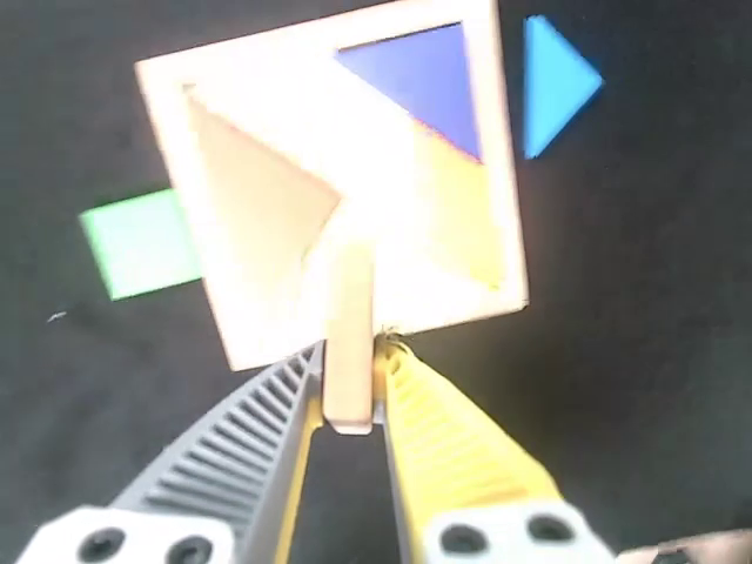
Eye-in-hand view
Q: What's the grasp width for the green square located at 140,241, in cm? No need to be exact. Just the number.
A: 4
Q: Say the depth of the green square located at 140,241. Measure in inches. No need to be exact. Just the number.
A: 8
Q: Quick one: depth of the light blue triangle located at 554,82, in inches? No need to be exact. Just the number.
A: 7
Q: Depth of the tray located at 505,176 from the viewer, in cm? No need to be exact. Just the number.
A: 20
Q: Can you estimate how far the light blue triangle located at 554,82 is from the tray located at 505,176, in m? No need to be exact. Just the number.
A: 0.04
